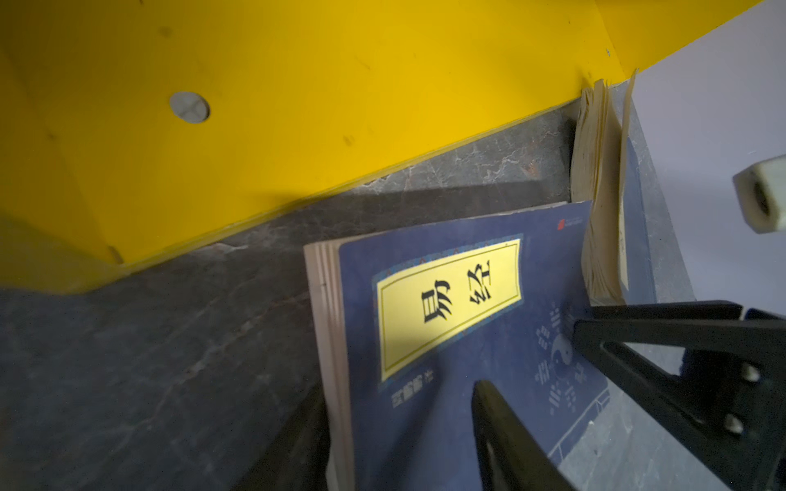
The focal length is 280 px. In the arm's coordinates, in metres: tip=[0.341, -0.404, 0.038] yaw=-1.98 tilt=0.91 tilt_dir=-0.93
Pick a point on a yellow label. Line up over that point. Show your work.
Yellow label: at (438, 297)
Going straight down, the gripper lands at: (395, 400)
Error right in the image: about 0.013 m
Error up in the image: about 0.032 m
Image right, in the arm's axes = (cos(yaw), sin(yaw)) = (cos(-1.98), sin(-1.98)) = (-0.398, -0.917)
Image up, in the arm's axes = (-sin(yaw), cos(yaw)) = (0.917, -0.398)
Move = error right * image right + error up * image up = 0.013 * (-0.398, -0.917) + 0.032 * (0.917, -0.398) = (0.024, -0.025) m
New position = tip + move = (0.341, -0.404) + (0.024, -0.025) = (0.365, -0.429) m
Length of the move = sqrt(0.024^2 + (-0.025)^2) = 0.035 m
Lined up before the move (within 0.02 m)? 0.035 >= 0.02, so no
